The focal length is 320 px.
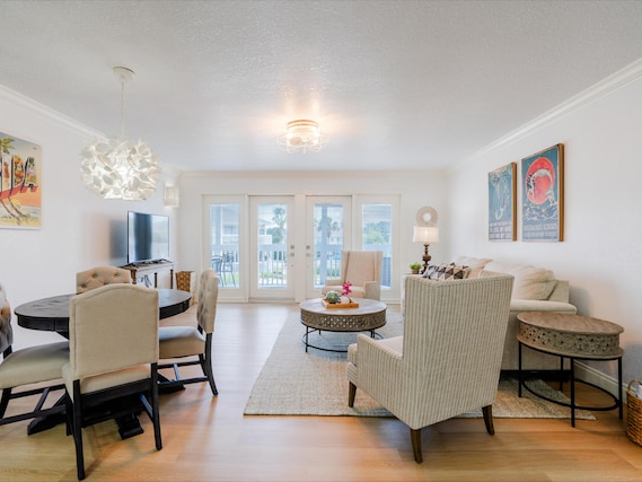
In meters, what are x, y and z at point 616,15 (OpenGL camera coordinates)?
(1.53, 1.17, -1.71)

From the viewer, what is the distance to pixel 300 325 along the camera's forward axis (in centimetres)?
427

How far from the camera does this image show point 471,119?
3.21 metres

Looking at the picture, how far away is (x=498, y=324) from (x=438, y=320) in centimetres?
47

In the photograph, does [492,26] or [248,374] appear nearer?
[492,26]

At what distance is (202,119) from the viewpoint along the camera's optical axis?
10.2 ft

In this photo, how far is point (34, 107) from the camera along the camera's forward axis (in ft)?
9.10

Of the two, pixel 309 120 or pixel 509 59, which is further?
pixel 309 120

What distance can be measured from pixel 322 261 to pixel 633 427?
4399mm

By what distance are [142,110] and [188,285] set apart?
310cm

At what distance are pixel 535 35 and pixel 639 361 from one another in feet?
7.42

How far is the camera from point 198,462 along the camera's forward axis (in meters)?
1.72

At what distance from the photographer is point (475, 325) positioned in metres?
1.73

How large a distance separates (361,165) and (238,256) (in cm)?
275

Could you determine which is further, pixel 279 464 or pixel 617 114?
pixel 617 114

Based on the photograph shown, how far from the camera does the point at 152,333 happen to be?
1.81 metres

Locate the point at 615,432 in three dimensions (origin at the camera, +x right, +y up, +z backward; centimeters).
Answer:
(181, -118, -203)

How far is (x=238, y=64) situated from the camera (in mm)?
2108

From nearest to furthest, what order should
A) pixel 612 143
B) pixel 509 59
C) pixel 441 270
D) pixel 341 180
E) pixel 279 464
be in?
pixel 279 464 → pixel 509 59 → pixel 612 143 → pixel 441 270 → pixel 341 180

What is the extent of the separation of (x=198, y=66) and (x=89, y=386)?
2041 millimetres

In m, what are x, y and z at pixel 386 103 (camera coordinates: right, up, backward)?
(0.56, 1.18, -2.77)

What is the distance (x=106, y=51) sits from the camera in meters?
1.94

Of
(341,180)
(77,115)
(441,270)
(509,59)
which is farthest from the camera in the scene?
(341,180)
